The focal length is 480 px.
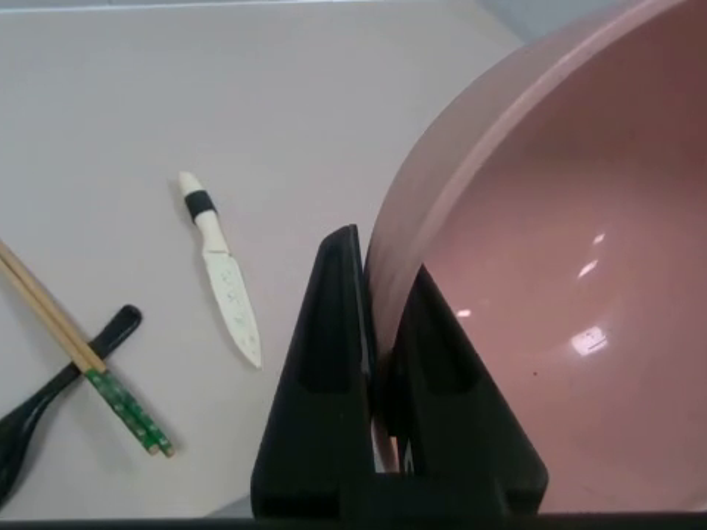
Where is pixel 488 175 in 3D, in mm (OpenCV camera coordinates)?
(38, -25, 138)

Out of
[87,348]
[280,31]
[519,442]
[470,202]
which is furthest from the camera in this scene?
[280,31]

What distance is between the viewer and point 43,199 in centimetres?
39.9

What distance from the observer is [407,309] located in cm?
9.2

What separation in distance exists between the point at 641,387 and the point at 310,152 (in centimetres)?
44.2

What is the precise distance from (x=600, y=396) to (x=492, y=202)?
7.6 cm

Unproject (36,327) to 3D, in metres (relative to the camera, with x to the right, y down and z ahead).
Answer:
(-0.226, 0.045, 0.331)

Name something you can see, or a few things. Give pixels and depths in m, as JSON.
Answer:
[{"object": "black spoon", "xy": [24, 440], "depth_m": 0.267}]

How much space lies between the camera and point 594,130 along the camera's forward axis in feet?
0.443

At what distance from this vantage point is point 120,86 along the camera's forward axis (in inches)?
20.48

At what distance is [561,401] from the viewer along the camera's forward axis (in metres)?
0.162

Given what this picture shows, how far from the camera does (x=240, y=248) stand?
1.402 feet

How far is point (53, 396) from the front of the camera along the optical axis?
0.943 feet

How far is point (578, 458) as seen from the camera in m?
0.155

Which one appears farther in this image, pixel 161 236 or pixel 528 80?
pixel 161 236

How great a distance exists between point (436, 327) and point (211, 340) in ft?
1.002

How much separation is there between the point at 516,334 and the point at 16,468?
0.926 ft

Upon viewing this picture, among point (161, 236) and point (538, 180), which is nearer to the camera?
point (538, 180)
